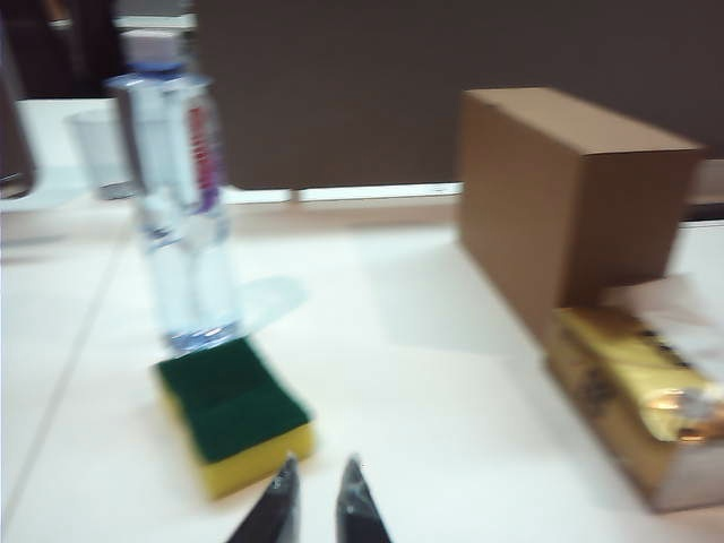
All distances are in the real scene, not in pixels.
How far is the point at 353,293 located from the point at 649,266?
25.7 cm

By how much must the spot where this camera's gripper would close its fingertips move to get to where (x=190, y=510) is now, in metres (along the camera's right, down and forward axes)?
(-0.092, 0.096, 0.195)

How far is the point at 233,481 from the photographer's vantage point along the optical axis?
29.8cm

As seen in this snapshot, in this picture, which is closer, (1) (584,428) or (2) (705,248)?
(1) (584,428)

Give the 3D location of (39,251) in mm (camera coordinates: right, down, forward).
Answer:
(-360, -23, 558)

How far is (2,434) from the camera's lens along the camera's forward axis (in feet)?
1.092

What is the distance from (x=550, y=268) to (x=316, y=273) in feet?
0.789

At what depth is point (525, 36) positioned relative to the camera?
66.2 centimetres

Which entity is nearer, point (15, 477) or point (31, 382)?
point (15, 477)

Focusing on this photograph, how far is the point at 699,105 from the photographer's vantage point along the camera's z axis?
771 mm

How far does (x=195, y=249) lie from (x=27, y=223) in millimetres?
383

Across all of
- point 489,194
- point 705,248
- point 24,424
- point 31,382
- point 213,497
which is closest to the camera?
point 213,497

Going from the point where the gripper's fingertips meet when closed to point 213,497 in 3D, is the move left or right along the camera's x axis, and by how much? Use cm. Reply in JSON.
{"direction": "left", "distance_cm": 8.1}

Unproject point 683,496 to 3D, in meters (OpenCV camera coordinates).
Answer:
(0.178, 0.127, 0.293)

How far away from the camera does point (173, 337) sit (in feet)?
1.326

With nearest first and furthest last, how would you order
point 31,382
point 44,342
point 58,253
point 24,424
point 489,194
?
point 24,424 → point 31,382 → point 44,342 → point 489,194 → point 58,253

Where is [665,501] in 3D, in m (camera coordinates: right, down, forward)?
(0.167, 0.130, 0.293)

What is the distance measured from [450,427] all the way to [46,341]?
330mm

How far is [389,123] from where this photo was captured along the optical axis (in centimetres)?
67.9

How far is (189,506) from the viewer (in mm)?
293

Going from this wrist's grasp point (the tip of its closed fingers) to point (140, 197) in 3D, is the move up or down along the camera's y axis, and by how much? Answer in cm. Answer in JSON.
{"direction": "up", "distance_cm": 8.9}

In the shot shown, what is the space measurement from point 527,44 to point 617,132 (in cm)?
34.2

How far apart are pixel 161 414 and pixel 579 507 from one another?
274mm

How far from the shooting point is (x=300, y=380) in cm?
38.9

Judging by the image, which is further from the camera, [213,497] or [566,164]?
[566,164]

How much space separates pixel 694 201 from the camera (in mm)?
780

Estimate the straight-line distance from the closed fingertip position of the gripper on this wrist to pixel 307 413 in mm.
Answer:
232
